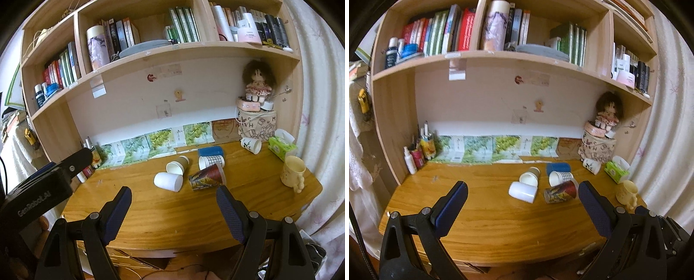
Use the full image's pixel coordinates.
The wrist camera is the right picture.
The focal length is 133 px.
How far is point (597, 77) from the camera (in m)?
0.304
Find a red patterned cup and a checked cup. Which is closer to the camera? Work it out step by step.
Red patterned cup: pixel (561, 192), depth ≈ 41.9 cm
Checked cup: pixel (560, 178), depth ≈ 48.5 cm
Depths: 41.9 < 48.5
Answer: red patterned cup
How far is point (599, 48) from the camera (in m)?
0.305
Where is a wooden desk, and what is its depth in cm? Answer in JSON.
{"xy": [489, 219], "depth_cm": 35.9}
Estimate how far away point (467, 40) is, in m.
0.296
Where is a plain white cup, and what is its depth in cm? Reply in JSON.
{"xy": [522, 192], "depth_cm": 42.4}
